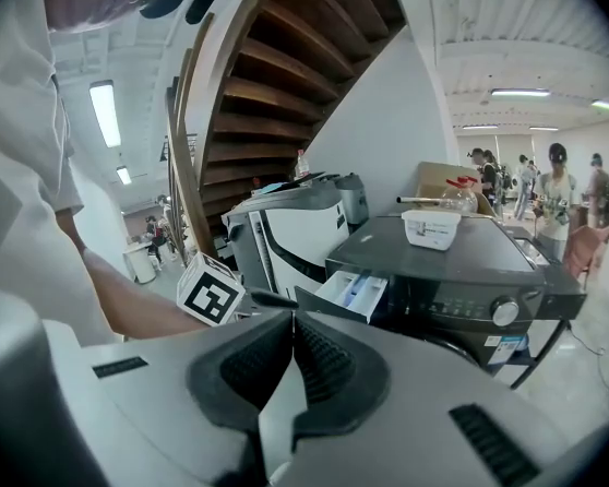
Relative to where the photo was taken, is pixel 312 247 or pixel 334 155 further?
pixel 334 155

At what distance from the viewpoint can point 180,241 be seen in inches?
107.57

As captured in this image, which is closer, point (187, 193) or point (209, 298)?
point (209, 298)

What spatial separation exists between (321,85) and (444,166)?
4.390ft

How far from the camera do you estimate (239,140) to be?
1276 millimetres

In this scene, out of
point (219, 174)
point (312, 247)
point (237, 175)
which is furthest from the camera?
point (237, 175)

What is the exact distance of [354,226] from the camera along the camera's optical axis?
141.5 cm

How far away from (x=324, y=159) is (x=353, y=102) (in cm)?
70.8

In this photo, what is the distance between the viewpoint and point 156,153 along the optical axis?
7.432 ft

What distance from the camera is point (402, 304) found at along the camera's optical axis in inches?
15.03

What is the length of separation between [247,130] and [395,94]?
143.3 centimetres

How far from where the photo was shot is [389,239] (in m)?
0.561

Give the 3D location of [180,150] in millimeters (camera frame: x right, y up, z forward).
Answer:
(-1124, 839, 1139)

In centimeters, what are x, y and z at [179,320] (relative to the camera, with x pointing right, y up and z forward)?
(-15.9, -10.2, 17.2)

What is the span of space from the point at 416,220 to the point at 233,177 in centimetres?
166.3

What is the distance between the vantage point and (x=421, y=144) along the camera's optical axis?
1228 mm

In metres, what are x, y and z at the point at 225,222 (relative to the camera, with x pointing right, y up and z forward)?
(-0.498, 0.131, 0.966)

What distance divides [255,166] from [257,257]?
4.320 ft

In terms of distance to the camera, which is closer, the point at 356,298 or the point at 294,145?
the point at 356,298

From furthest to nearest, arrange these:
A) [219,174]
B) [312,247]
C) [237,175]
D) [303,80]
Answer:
[237,175]
[219,174]
[303,80]
[312,247]

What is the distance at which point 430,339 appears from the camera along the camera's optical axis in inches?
12.83

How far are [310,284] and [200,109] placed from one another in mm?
1541

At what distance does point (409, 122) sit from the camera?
1.185 meters
